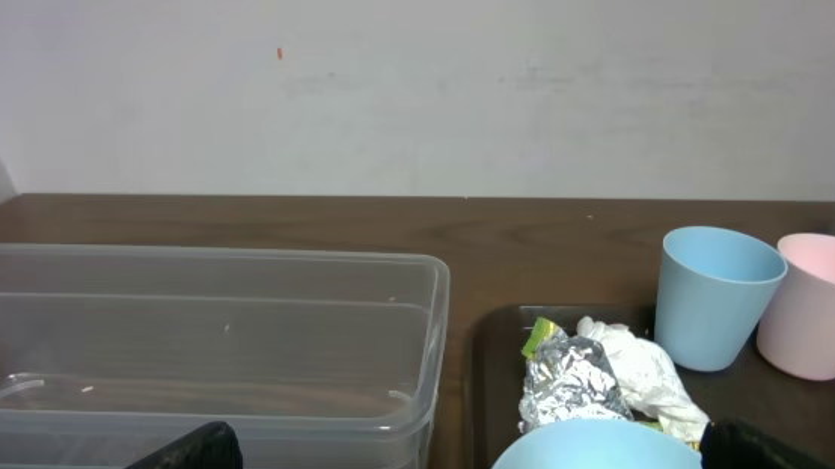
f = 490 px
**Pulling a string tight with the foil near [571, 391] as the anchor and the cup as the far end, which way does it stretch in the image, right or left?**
right

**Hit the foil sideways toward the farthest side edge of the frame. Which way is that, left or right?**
left

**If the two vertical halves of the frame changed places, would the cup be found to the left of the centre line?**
yes

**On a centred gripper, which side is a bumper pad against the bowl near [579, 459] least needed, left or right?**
left

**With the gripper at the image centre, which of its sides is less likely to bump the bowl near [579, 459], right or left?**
left

